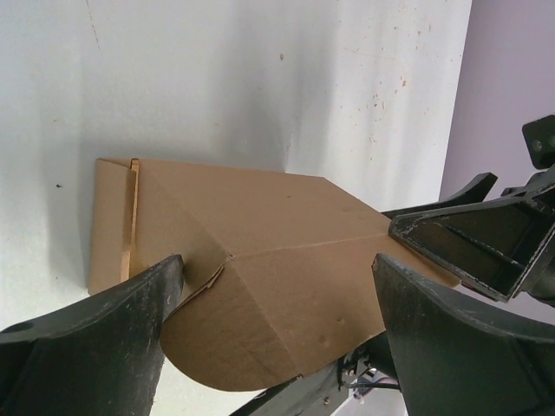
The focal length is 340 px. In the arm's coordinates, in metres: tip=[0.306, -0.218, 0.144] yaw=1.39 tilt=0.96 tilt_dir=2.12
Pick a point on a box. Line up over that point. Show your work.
Box: pixel (261, 235)
Spot straight below the gripper: (272, 250)
Offset right in the picture: about -0.001 m
Offset up in the picture: about 0.007 m
Picture right, in the arm's axes = (cos(yaw), sin(yaw)) = (cos(1.39), sin(1.39)) = (0.180, 0.984)
Picture up, in the arm's axes = (-sin(yaw), cos(yaw)) = (-0.984, 0.180)
Move = offset right * picture right + offset up * picture up = -0.001 * (0.180, 0.984) + 0.007 * (-0.984, 0.180) = (-0.007, 0.000) m
Target = tip + move = (0.306, -0.218) + (-0.007, 0.000) = (0.299, -0.218) m
Length of the move = sqrt((-0.007)^2 + 0.000^2) = 0.007 m
Lined up before the move (within 0.02 m)? 0.007 < 0.02, so yes
